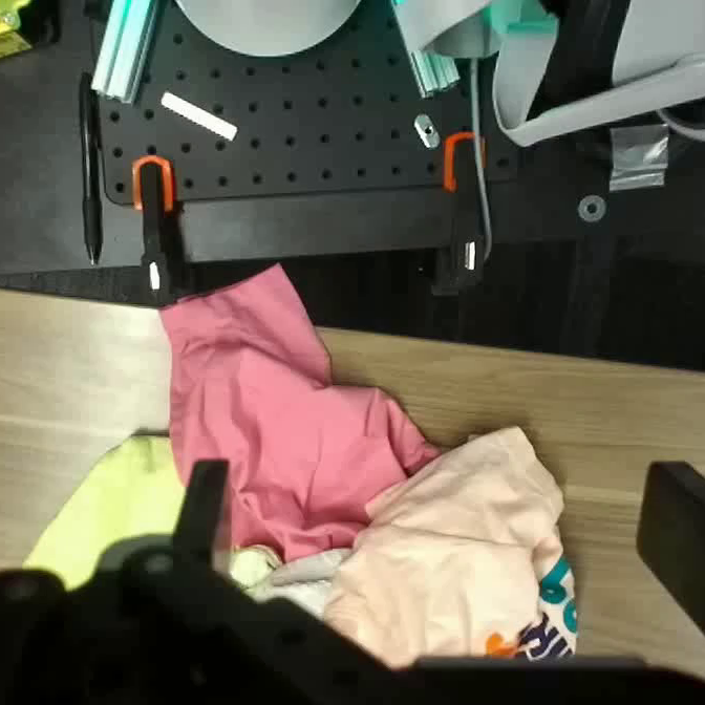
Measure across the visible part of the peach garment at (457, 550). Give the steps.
Real span: about 17.3 cm
Edges: (343, 563), (559, 539)
Span in the image = sqrt((559 - 343)^2 + (563 - 539)^2) = 217 px
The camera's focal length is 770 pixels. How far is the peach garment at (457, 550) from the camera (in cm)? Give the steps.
Depth = focal length * real span / span in the image = 770 * 17.3 / 217 = 61.4 cm
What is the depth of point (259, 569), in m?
0.636
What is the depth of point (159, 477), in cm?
61.1
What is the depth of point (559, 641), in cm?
59.2
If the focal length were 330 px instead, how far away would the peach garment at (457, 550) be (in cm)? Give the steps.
Depth = focal length * real span / span in the image = 330 * 17.3 / 217 = 26.3 cm
